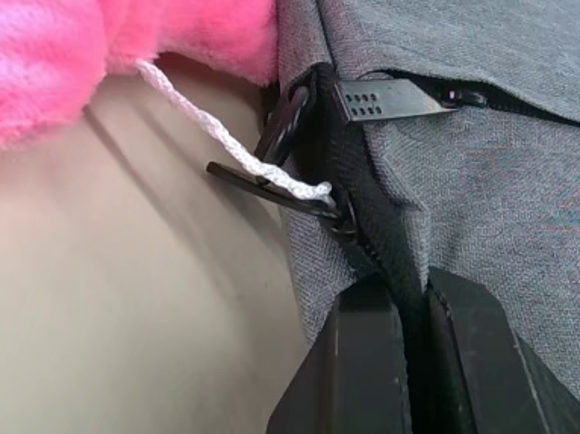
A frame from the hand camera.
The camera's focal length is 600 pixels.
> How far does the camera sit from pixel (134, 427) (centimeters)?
About 8.7 cm.
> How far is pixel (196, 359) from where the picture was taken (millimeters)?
About 98 mm.
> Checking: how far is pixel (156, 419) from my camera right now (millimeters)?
About 89 mm.
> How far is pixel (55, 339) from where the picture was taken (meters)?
About 0.090 m.
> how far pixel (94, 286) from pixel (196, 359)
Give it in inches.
About 0.8 in.
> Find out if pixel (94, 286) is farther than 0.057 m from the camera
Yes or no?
Yes.
